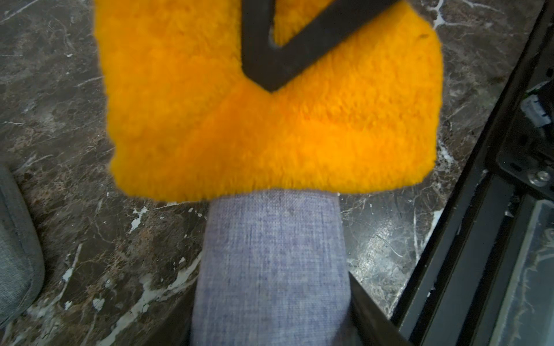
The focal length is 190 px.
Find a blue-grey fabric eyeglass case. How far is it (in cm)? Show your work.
Pixel: (269, 263)
Opposite edges: (200, 267), (347, 267)
Apparent size = 347 − 200 = 147 px
True size ≈ 5.7 cm
Depth = focal length × true size / apparent size = 190 × 5.7 / 147 = 7.4 cm
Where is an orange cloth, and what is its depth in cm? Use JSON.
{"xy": [269, 126], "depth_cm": 7.3}
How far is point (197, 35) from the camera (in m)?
0.065
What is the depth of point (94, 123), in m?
0.223
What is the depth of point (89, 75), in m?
0.249
